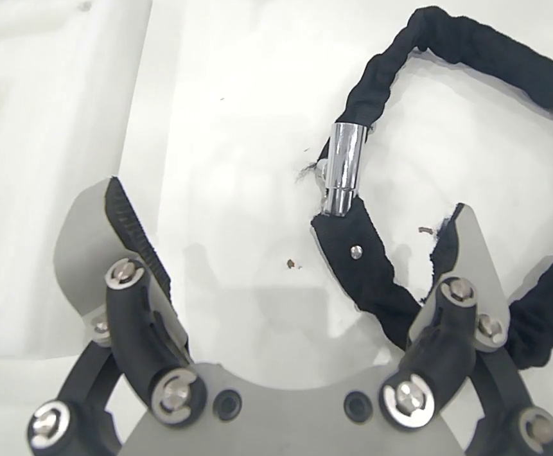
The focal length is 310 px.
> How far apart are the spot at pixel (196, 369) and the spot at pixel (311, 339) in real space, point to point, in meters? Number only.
0.109
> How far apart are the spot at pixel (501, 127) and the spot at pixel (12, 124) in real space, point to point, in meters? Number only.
0.324
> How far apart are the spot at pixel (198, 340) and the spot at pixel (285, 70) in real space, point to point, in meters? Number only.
0.191
